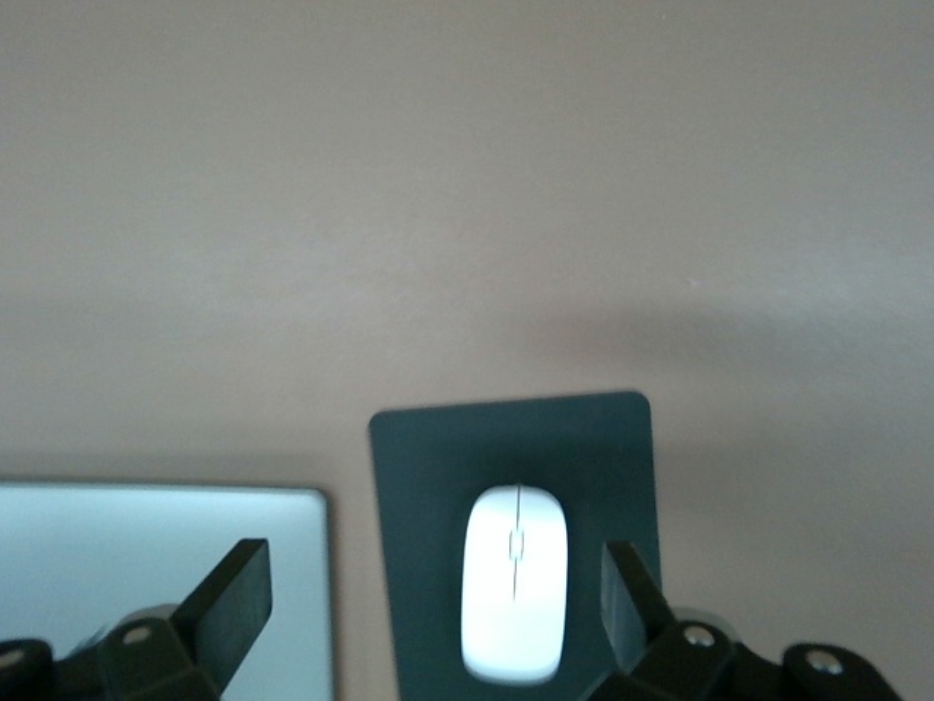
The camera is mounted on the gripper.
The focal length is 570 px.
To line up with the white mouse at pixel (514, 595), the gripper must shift right.
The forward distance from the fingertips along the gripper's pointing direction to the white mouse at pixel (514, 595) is 145 mm.
